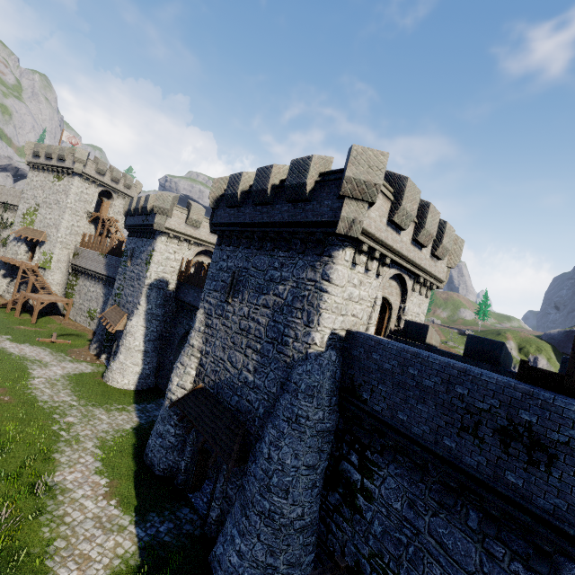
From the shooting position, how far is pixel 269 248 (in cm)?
1380

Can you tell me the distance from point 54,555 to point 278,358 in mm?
10607

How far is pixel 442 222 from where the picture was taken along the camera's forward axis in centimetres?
1525

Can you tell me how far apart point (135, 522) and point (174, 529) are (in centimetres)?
172

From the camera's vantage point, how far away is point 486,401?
24.7ft

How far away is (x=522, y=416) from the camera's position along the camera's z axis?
689 centimetres

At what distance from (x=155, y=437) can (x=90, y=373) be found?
13867 millimetres

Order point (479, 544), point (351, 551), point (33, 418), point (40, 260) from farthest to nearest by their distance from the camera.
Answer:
point (40, 260) → point (33, 418) → point (351, 551) → point (479, 544)

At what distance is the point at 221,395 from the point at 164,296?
15.2 metres

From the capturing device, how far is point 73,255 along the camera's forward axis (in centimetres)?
4200

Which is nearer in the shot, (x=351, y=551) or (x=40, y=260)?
(x=351, y=551)

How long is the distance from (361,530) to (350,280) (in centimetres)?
891

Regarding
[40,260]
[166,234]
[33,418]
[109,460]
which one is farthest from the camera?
[40,260]

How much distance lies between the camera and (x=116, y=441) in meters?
17.5

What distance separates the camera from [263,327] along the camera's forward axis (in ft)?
43.5

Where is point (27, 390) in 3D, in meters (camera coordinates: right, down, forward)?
(-18.65, 7.37, 20.61)

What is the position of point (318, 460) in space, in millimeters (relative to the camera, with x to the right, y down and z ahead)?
(1161, 6476, 10766)

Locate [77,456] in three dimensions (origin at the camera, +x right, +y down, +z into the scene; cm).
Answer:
(-1129, 912, 1548)

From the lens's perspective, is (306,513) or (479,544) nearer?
(479,544)

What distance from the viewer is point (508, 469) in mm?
6895

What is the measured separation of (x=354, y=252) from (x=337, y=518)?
1022 centimetres

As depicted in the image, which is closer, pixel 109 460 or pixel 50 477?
pixel 50 477

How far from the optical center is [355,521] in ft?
33.8
